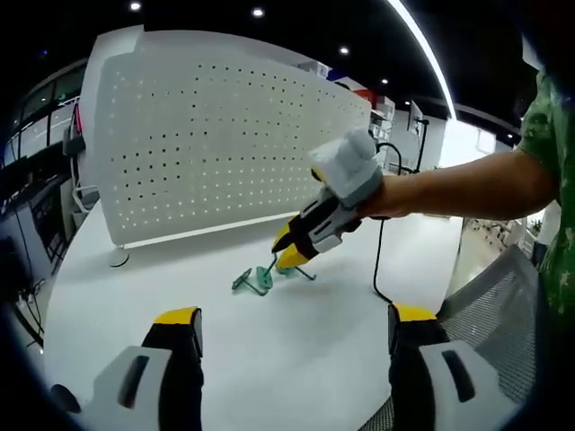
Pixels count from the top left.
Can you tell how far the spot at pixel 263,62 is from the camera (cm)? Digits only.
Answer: 27.7
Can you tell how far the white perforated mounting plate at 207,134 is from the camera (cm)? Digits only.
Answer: 29.2
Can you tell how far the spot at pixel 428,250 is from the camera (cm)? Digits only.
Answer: 42.1
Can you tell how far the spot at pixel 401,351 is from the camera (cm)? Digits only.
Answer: 6.0
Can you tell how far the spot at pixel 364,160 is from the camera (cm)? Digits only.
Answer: 17.6
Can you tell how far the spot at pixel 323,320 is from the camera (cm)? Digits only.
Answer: 22.7
